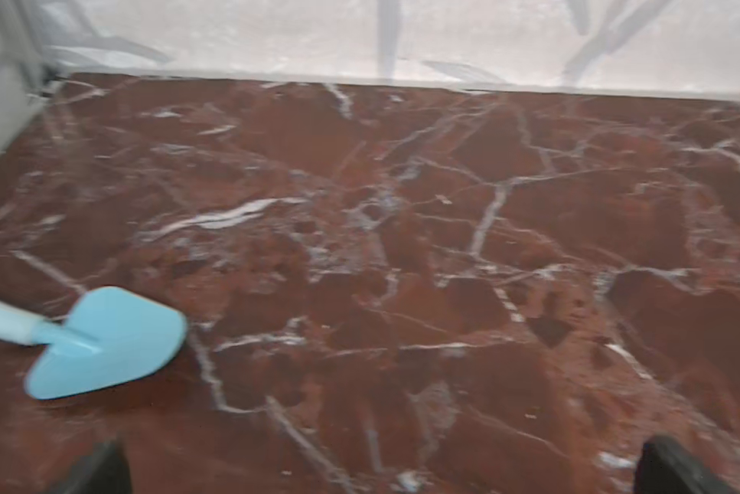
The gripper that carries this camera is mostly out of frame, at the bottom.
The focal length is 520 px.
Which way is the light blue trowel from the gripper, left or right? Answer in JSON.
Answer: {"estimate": "left"}
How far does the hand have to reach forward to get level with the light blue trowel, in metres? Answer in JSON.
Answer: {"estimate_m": 0.185}
